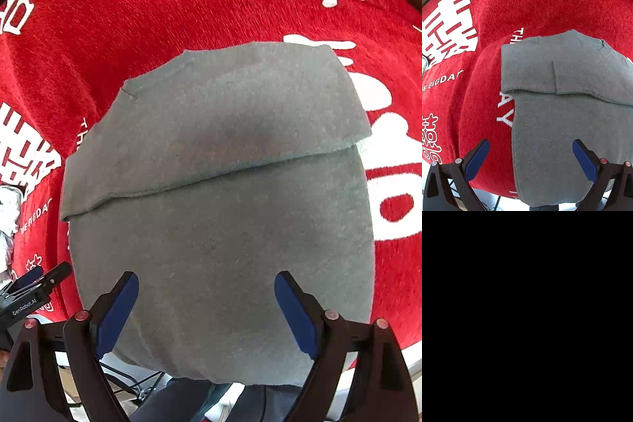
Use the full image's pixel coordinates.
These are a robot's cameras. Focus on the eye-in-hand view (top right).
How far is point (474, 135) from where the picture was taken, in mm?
189 millimeters
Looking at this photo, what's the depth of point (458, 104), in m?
0.226 meters
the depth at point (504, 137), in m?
0.175 meters
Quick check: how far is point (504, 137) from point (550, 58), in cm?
18.9 centimeters
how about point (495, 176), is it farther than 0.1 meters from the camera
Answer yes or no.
Yes
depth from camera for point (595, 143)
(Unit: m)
0.144 meters
